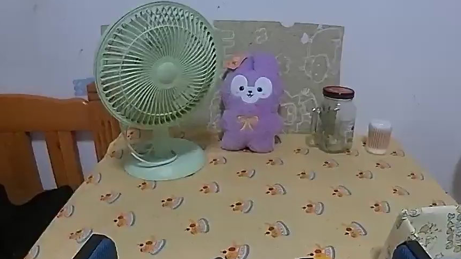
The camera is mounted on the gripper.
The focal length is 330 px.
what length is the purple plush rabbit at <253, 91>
222 mm
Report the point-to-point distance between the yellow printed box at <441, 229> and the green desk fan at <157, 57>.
470 mm
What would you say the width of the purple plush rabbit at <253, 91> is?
124 mm
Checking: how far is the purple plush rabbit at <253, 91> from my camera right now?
713 mm
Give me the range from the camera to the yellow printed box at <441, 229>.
349 mm
